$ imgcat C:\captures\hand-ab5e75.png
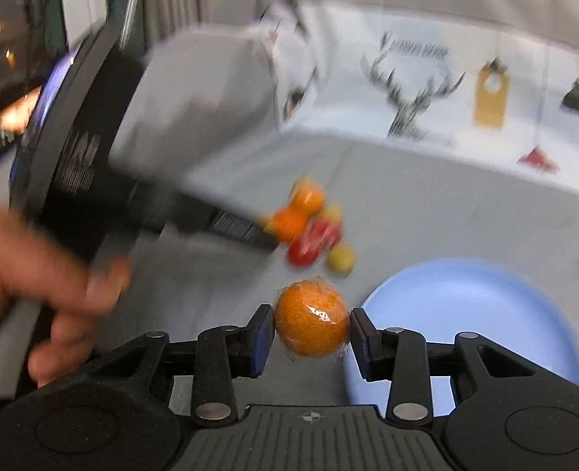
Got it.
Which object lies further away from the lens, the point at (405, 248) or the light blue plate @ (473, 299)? point at (405, 248)
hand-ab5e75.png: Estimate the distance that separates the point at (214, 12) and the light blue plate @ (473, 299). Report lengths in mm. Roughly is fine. 839
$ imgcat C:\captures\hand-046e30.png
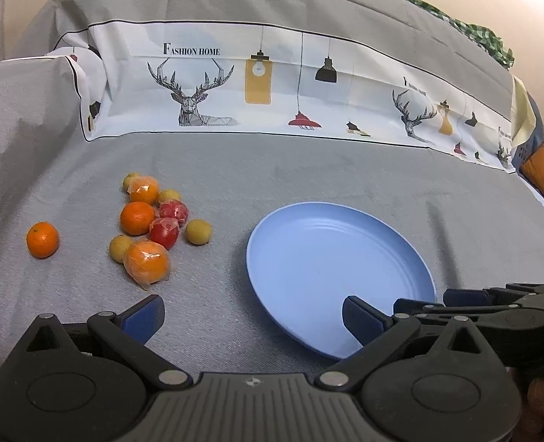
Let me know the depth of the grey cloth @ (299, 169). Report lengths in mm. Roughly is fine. 437
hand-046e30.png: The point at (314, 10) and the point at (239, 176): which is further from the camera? point at (314, 10)
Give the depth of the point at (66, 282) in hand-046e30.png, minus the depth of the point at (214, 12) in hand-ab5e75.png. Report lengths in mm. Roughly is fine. -499
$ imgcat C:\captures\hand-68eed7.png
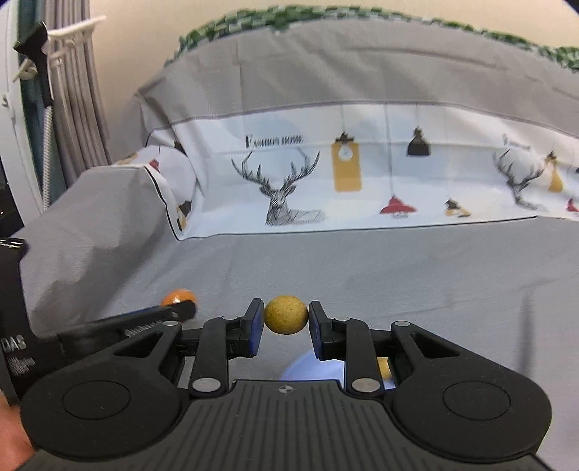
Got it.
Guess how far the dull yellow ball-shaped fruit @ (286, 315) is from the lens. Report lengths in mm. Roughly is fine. 132
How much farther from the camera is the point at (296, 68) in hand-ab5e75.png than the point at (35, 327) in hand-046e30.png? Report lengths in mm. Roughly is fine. 499
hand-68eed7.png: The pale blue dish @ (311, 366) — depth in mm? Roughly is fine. 260
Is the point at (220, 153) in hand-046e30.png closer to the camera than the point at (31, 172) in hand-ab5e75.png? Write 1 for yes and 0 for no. 0
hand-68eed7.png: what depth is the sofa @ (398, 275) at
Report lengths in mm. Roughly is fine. 382
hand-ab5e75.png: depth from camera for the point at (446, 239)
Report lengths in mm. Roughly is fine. 337
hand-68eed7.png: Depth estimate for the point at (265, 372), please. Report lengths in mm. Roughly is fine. 278
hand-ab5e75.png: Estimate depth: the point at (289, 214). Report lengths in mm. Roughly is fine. 345
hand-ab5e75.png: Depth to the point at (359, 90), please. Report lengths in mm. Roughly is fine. 582
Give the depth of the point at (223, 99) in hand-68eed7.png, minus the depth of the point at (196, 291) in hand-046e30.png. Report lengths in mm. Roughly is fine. 320
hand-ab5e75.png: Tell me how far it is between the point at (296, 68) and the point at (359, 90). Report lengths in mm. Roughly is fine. 126
